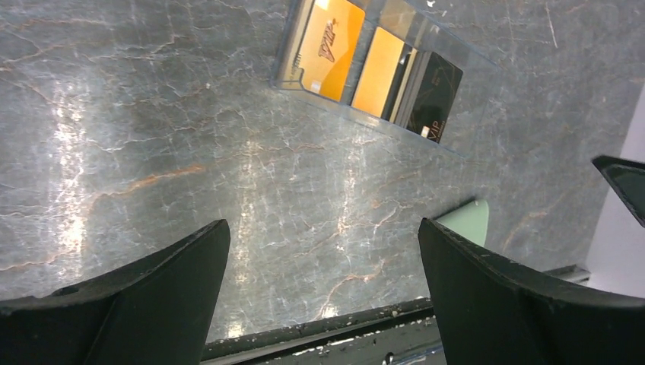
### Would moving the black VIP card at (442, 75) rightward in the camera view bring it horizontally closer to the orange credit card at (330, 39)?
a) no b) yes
a) no

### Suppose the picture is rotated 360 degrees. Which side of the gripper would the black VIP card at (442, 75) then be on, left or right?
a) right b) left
a) right

